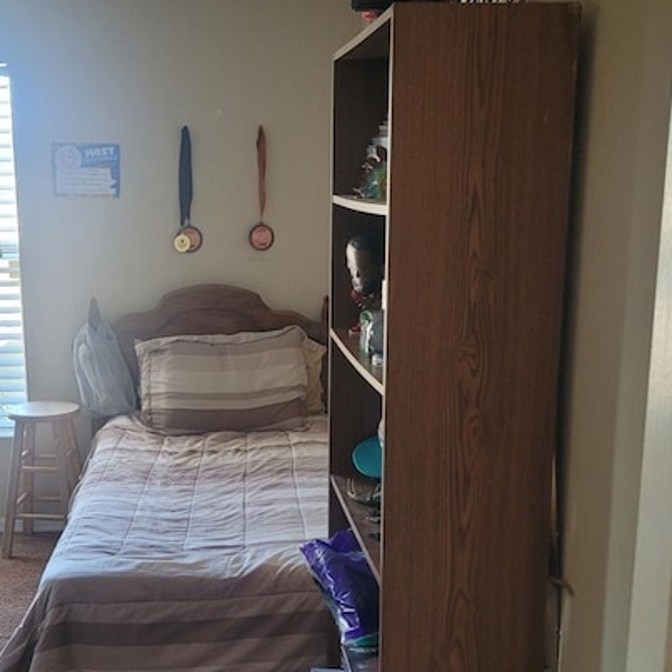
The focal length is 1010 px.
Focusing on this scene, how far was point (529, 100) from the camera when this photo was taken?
1713 millimetres

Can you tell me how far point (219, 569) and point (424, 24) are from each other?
1553 millimetres

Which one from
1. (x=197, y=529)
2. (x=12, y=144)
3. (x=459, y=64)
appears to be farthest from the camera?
(x=12, y=144)

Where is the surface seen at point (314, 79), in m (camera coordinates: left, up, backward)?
(0.09, 1.06, -4.30)

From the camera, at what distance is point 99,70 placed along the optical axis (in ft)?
13.8

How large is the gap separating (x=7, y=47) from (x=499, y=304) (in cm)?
312

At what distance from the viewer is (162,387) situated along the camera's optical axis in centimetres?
408

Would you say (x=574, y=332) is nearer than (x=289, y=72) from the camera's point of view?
Yes

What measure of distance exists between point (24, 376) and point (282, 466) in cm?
145

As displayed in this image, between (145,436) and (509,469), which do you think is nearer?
(509,469)

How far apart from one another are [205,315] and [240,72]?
1.02 m

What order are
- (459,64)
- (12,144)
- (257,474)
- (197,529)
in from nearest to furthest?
(459,64) → (197,529) → (257,474) → (12,144)

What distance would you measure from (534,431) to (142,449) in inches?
89.9

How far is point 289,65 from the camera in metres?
4.29

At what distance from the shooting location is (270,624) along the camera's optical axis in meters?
2.63

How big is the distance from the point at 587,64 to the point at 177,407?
264cm

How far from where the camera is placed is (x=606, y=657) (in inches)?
64.1

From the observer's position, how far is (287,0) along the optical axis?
4.25 meters

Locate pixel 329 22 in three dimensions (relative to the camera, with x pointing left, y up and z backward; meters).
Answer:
(0.03, 1.28, -4.27)

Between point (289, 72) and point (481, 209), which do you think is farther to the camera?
point (289, 72)

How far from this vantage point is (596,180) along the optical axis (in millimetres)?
1678

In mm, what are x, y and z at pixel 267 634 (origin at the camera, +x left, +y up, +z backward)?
(180, -790, -2624)

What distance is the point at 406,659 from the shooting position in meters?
1.81
